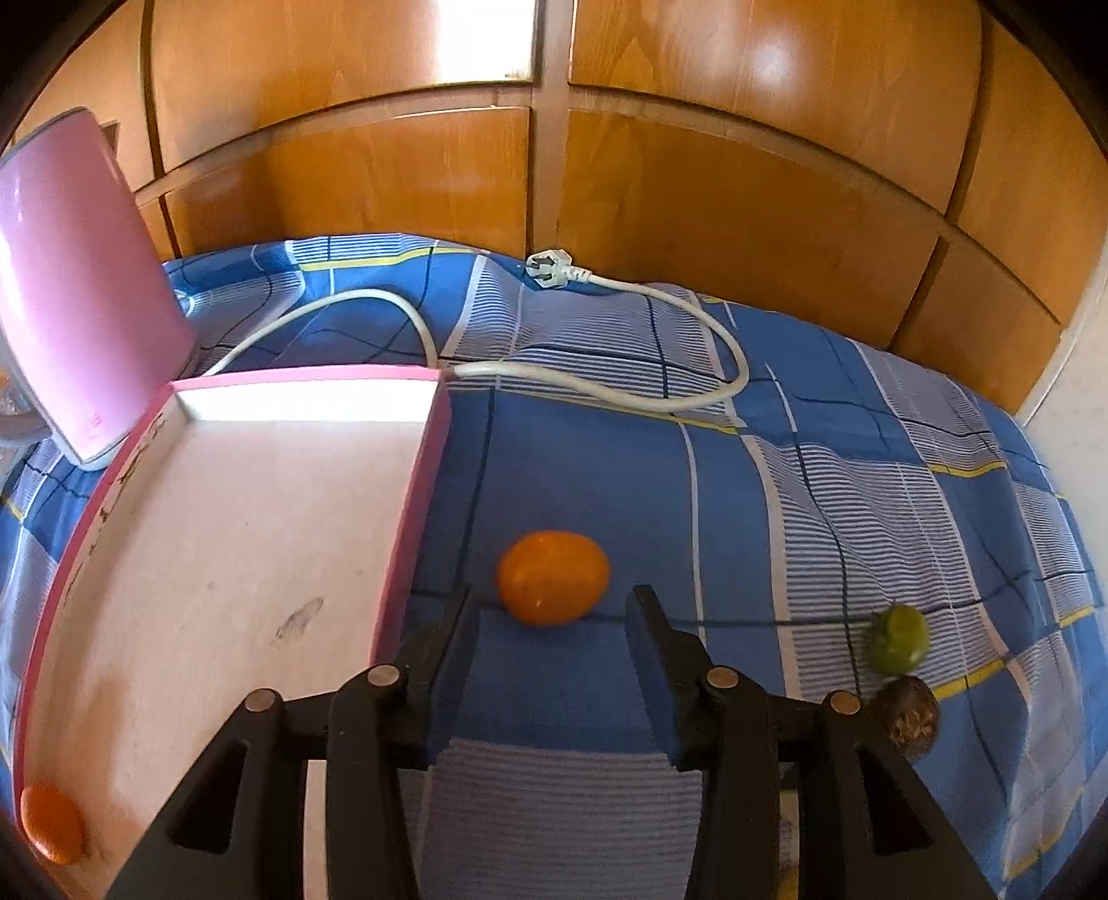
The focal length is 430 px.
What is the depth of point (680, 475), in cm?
18.9
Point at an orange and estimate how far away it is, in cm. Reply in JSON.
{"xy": [552, 576], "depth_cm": 13.3}
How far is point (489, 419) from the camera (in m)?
0.200
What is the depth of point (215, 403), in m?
0.184
